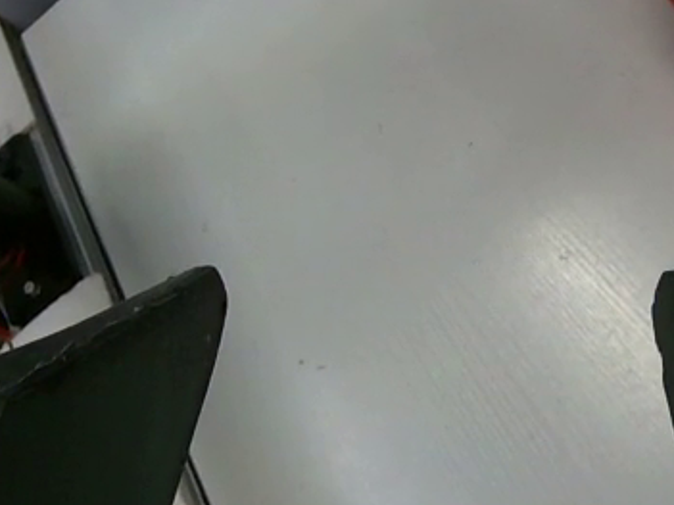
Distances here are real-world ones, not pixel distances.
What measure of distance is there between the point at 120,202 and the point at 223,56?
15.2 centimetres

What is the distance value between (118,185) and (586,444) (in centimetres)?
45.5

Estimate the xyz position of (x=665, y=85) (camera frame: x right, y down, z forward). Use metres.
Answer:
(0.207, -0.105, 0.446)

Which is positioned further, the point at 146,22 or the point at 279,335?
the point at 146,22

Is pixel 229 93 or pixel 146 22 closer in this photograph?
pixel 229 93

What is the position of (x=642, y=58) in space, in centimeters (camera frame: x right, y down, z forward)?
(19.8, -12.6, 46.1)

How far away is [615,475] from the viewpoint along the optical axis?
1.278 ft

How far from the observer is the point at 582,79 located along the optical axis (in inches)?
18.85

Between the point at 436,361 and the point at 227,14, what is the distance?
1.295ft

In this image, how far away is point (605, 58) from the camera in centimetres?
47.5

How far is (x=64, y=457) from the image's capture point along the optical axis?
0.333ft

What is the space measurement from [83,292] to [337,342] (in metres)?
0.237

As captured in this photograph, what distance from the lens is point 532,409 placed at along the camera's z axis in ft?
1.395

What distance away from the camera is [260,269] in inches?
22.29

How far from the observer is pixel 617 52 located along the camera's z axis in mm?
472

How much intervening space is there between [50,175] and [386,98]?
326 millimetres

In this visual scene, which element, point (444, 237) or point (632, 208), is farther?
point (444, 237)

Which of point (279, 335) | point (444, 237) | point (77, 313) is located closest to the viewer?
point (444, 237)

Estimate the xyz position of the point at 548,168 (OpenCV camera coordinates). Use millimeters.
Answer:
(136, -54, 470)

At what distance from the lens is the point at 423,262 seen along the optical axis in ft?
1.628

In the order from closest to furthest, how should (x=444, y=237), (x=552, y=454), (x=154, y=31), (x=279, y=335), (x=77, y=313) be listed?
(x=552, y=454), (x=444, y=237), (x=279, y=335), (x=77, y=313), (x=154, y=31)

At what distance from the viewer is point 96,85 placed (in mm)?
751

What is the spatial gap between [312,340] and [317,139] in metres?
0.158
